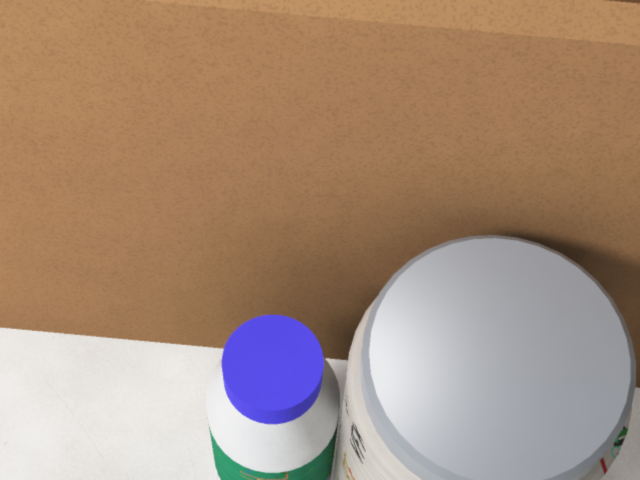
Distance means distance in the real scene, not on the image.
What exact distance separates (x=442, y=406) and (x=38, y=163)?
0.135 metres

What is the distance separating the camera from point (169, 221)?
1.340ft

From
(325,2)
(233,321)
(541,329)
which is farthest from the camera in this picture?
(233,321)

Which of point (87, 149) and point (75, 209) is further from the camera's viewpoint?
point (75, 209)

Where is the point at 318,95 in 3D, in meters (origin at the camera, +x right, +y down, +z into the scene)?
(0.000, -0.037, 0.335)

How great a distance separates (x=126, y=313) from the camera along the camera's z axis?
1.575 feet

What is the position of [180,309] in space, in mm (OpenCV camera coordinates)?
(-50, 25, 472)

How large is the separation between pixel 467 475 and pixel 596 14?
4.95 inches

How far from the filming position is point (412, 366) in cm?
36.5

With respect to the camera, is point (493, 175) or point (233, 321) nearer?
point (493, 175)

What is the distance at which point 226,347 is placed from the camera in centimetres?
39.1

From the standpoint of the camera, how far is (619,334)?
1.216 feet

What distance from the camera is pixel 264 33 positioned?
0.313 m

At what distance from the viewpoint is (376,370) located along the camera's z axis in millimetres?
364

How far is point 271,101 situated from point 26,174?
0.295ft

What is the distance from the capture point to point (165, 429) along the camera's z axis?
0.489 metres

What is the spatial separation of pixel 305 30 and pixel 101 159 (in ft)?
0.302
